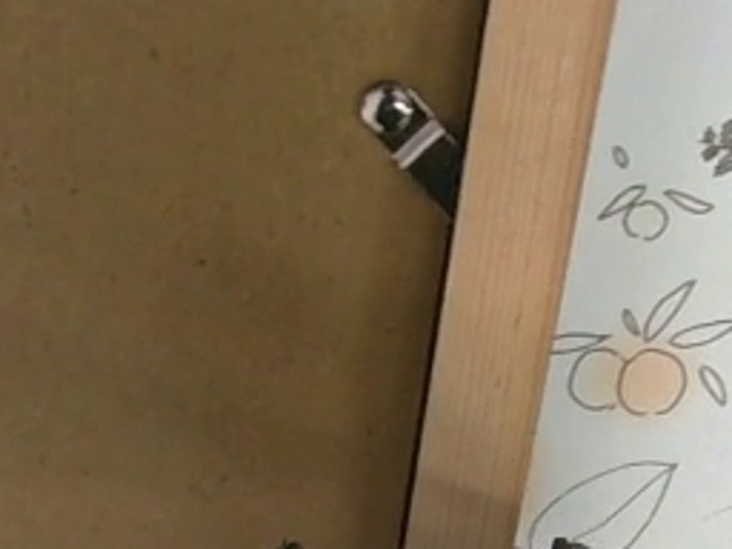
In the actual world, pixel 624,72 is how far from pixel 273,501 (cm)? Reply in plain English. Straight line: 8.0 cm.
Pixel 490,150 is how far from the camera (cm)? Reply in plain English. Maybe 14.3 cm.
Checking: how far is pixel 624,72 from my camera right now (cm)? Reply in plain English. About 15.8 cm from the camera.
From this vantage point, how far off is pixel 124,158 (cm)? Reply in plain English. I'd estimate 15.8 cm.
